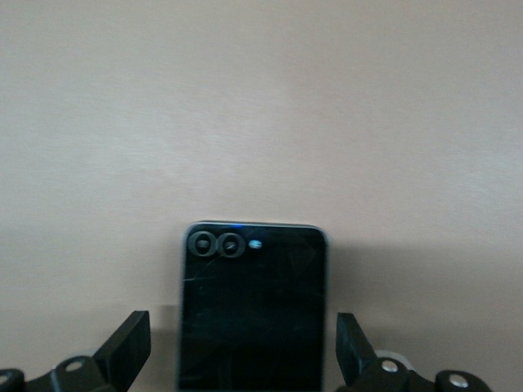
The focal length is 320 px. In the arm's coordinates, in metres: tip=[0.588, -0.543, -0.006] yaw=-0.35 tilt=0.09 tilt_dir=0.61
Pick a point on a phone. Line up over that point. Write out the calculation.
Phone: at (253, 306)
Spot straight below the gripper: (244, 319)
Gap right in the image ≈ 0.006 m
Gap up in the image ≈ 0.011 m
Image right, in the arm's axes = (cos(yaw), sin(yaw)) = (cos(-0.35), sin(-0.35)) = (0.939, -0.343)
Image up, in the arm's axes = (-sin(yaw), cos(yaw)) = (0.343, 0.939)
Move = gap right · image right + gap up · image up = 0.006 · (0.939, -0.343) + 0.011 · (0.343, 0.939) = (0.009, 0.008) m
New position = tip + move = (0.588, -0.543) + (0.009, 0.008) = (0.597, -0.535) m
Distance to move = √(0.009² + 0.008²) = 0.012 m
Lined up already (within 0.02 m)? 0.012 < 0.02, so yes
